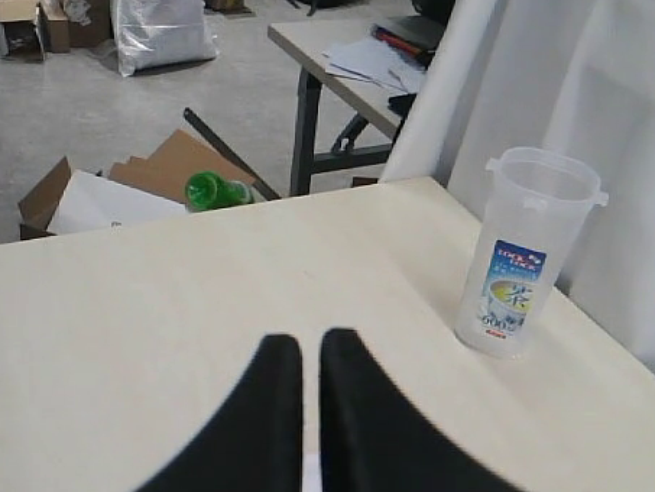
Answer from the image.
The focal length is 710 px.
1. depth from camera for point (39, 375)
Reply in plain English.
Looks like 564 millimeters.
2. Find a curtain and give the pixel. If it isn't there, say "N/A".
(645, 73)
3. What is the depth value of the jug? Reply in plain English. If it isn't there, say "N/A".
597 millimeters from the camera.
